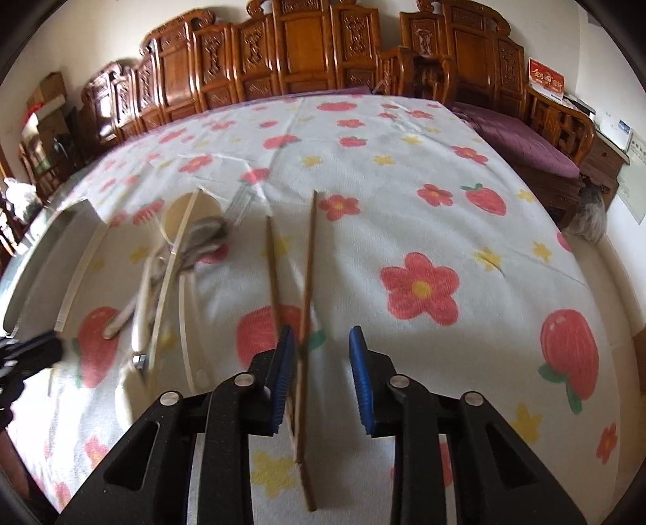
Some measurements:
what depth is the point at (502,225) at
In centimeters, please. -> 18.2
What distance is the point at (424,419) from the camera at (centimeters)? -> 5.9
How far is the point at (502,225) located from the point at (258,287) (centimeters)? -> 21.5
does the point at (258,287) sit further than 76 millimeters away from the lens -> Yes.
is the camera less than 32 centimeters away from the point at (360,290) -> Yes.
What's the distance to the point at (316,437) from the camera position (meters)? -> 0.104
